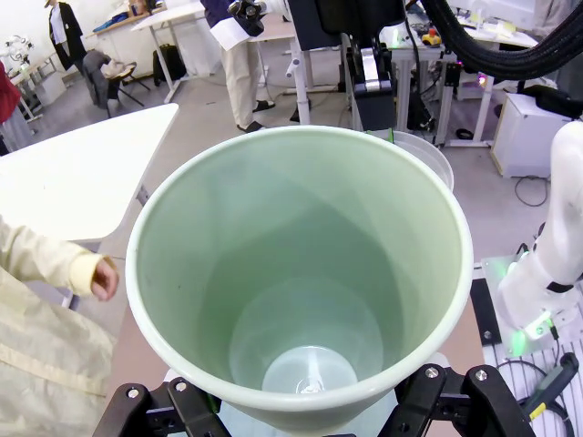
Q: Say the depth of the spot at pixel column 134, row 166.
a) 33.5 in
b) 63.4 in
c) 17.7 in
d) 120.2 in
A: a
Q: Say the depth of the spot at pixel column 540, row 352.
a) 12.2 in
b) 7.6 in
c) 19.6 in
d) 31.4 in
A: c
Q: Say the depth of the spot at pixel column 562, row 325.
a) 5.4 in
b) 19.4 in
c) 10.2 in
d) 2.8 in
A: b
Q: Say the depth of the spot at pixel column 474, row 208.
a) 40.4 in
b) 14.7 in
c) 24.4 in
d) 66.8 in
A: d
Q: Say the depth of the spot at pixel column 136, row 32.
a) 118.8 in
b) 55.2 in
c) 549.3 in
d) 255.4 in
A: a
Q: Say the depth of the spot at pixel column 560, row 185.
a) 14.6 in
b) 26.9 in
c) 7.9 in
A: a
